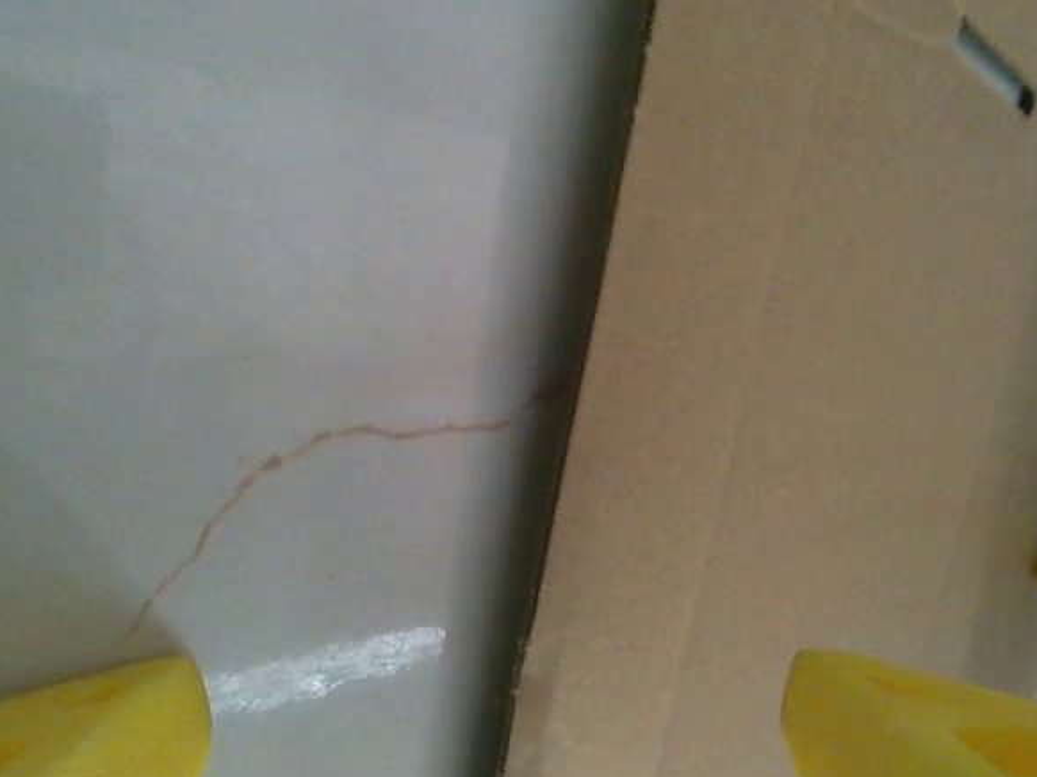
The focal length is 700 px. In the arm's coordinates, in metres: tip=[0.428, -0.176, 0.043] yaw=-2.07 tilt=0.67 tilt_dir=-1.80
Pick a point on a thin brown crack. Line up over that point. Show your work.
Thin brown crack: at (273, 464)
Going straight down, the gripper lands at: (407, 616)
Offset right in the image ≈ -0.019 m
Offset up in the image ≈ 0.031 m
Image right, in the arm's axes = (cos(yaw), sin(yaw)) = (cos(-2.07), sin(-2.07)) = (-0.479, -0.878)
Image up, in the arm's axes = (-sin(yaw), cos(yaw)) = (0.878, -0.479)
Move = offset right · image right + offset up · image up = -0.019 · (-0.479, -0.878) + 0.031 · (0.878, -0.479) = (0.036, 0.002) m
Target = tip + move = (0.428, -0.176) + (0.036, 0.002) = (0.464, -0.174) m
Distance to move = √(0.036² + 0.002²) = 0.036 m
Already lined up (within 0.02 m)? 0.036 ≥ 0.02, so no
